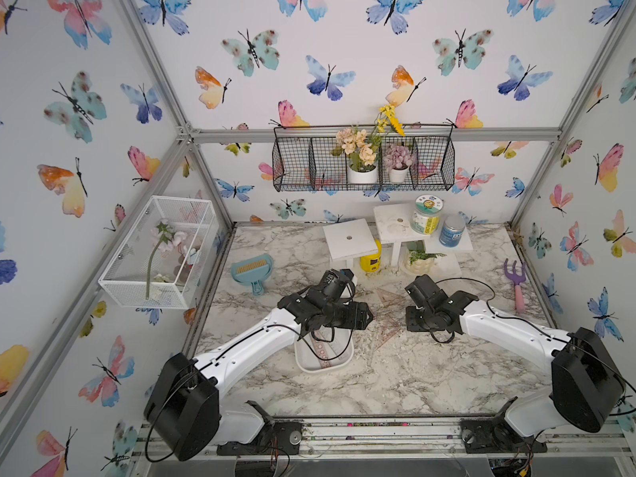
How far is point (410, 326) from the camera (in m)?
0.78
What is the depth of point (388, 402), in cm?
81.2
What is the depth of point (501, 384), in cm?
84.1
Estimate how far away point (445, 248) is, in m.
0.95
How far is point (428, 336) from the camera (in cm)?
93.3
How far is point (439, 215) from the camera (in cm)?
83.9
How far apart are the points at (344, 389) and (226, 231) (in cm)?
81.8
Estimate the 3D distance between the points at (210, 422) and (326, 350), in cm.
48.7
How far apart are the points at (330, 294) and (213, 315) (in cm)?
54.4
